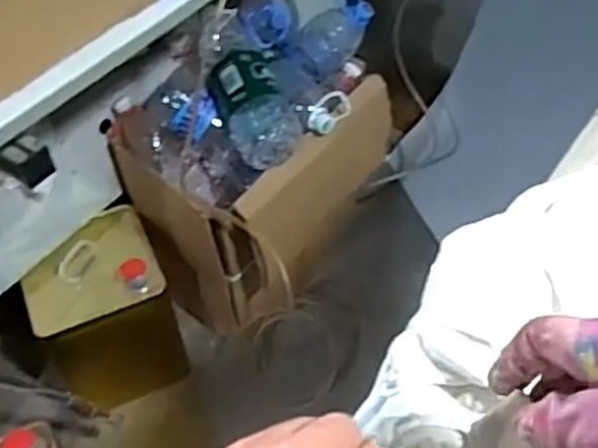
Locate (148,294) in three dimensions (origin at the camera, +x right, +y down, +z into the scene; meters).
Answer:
(-0.271, 0.127, 1.369)

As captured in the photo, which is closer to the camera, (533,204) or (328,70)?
(533,204)

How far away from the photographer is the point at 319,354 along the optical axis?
163.1cm

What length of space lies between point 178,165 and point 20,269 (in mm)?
333

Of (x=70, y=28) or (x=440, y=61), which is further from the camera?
(x=440, y=61)

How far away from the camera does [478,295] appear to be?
58.1 centimetres

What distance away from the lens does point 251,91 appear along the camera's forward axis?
126.3cm

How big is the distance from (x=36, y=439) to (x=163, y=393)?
457 mm

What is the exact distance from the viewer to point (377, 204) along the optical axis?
191.4cm

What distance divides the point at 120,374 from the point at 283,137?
1.987 feet

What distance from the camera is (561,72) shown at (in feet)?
5.11

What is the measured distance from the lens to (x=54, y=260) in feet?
4.58

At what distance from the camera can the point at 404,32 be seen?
1.80 m

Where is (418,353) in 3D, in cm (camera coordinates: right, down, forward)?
(8.2, 9.0, 53.5)

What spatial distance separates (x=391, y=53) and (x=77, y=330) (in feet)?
3.02

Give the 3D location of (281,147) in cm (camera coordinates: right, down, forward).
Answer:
(-2.9, -12.8, 127.1)

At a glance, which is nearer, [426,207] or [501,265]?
[501,265]

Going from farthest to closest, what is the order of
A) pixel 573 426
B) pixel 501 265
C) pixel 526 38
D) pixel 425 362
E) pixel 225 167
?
pixel 526 38, pixel 225 167, pixel 501 265, pixel 425 362, pixel 573 426

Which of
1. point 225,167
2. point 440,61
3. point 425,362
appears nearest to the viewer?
point 425,362

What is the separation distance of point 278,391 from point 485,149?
0.71m

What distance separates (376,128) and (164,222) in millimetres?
435

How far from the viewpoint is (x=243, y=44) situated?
4.618 feet

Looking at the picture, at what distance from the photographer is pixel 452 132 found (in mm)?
1831
